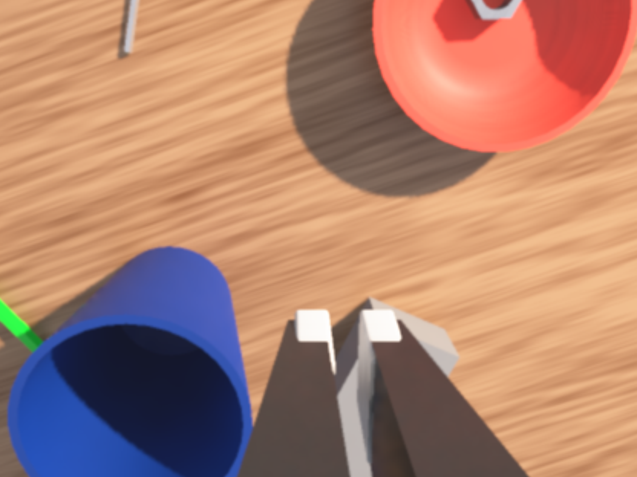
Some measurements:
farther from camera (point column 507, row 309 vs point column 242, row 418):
Point column 507, row 309
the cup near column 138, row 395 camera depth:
28.8 centimeters
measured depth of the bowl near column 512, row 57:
28.6 centimeters
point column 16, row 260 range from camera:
30.3 centimeters
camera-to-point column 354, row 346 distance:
30.9 centimeters
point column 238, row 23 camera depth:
27.8 centimeters
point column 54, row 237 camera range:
30.1 centimeters
